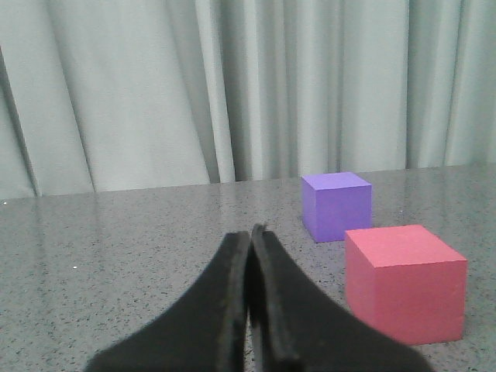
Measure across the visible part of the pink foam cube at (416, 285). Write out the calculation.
True size ≈ 8.1 cm
Endpoints: (346, 285), (466, 285)
Apparent size = 466 − 346 = 120 px
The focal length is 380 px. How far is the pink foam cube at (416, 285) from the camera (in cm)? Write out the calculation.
Distance = focal length × true size ÷ apparent size = 380 × 8.1 ÷ 120 = 25.6 cm
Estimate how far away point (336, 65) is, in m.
0.659
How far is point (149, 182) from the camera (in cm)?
66.3
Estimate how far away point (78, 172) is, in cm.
64.7
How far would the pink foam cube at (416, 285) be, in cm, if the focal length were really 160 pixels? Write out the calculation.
Distance = focal length × true size ÷ apparent size = 160 × 8.1 ÷ 120 = 10.8 cm
